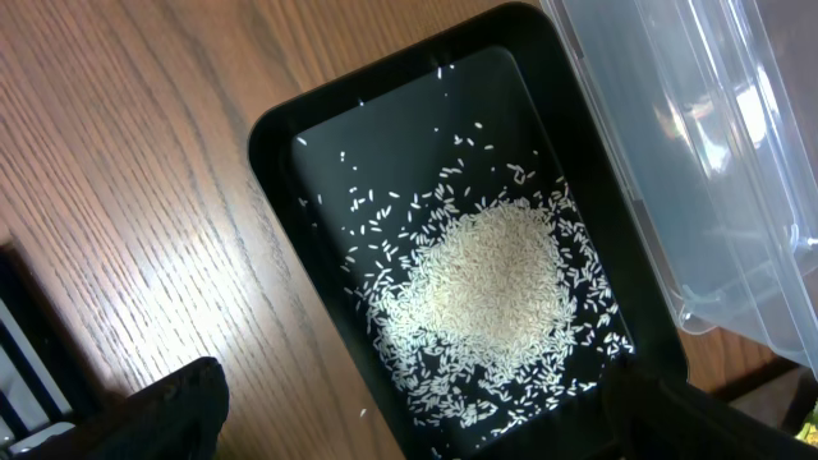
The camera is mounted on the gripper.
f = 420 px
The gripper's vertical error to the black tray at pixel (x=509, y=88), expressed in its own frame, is 3.7 cm up.
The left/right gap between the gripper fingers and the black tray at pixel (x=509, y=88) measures 6.3 cm right.
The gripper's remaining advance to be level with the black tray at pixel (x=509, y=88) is 21.1 cm.
